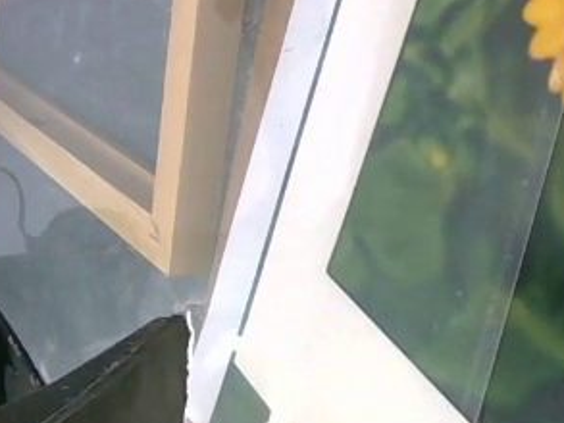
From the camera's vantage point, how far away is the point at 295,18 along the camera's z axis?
0.726ft

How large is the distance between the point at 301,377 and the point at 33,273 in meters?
0.224

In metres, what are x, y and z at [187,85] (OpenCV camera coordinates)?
(-0.029, -0.040, 0.273)

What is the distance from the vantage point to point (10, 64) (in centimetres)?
42.2

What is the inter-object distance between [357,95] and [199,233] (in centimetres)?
9.2

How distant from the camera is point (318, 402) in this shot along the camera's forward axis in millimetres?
221

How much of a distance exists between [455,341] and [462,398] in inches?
0.49

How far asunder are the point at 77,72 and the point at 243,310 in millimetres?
149

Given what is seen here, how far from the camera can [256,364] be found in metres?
0.247

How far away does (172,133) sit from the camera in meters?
0.282

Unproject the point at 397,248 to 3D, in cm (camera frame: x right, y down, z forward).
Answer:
(2.7, 0.9, 19.1)

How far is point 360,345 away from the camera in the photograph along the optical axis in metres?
0.205

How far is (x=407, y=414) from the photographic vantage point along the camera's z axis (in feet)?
0.627

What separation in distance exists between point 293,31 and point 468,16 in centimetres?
6.4

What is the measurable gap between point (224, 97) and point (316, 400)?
94 millimetres

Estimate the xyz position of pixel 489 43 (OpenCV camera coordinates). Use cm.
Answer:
(4.2, -3.4, 16.4)

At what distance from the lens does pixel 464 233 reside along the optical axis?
0.173 metres

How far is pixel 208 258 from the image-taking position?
0.269 meters
